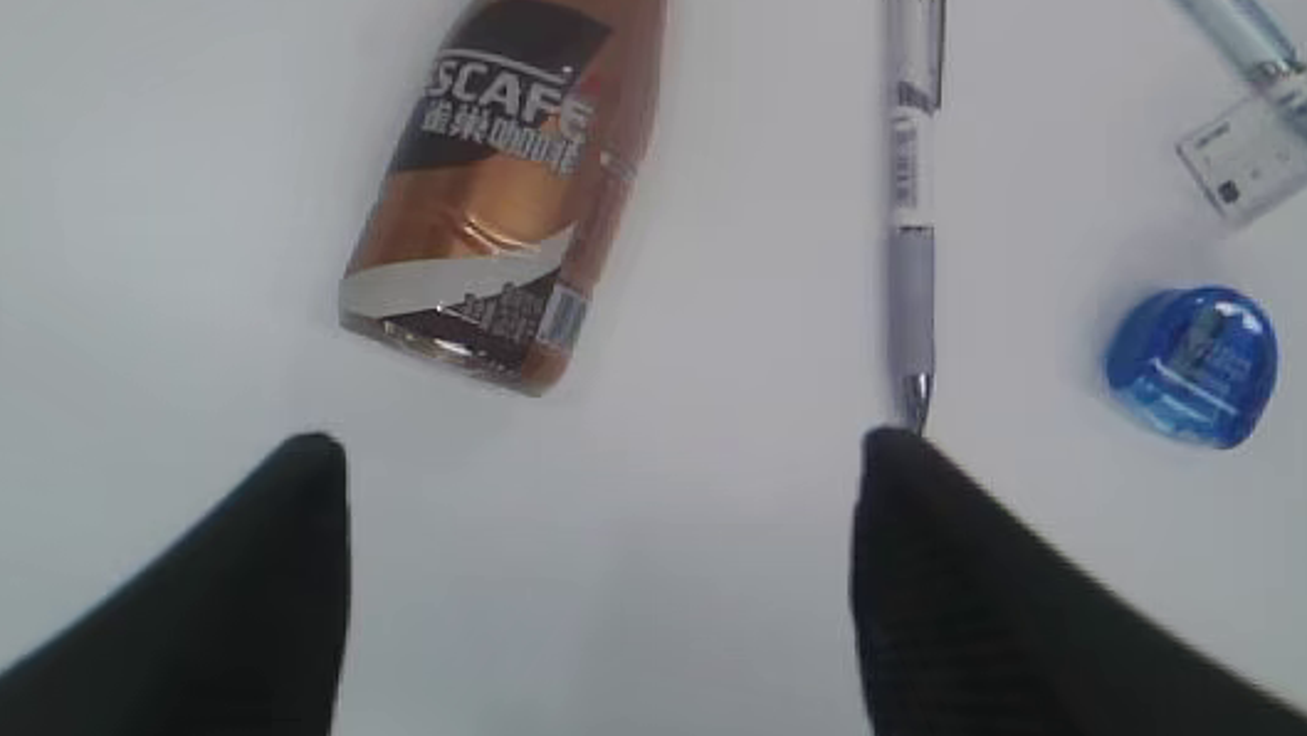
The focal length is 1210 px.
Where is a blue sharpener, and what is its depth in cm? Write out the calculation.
Location: (1192, 364)
Edges: (1159, 430), (1230, 289)
Size in the image = √((1230 − 1159)² + (430 − 289)²) = 158 px
Real size ≈ 4.2 cm
Distance = focal length × real size ÷ size in the image = 1210 × 4.2 ÷ 158 = 32.2 cm
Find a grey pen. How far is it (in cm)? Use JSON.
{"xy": [907, 176], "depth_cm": 32.9}
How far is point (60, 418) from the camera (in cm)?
30.9
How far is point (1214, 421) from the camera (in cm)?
32.0
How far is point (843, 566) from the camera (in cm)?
32.2
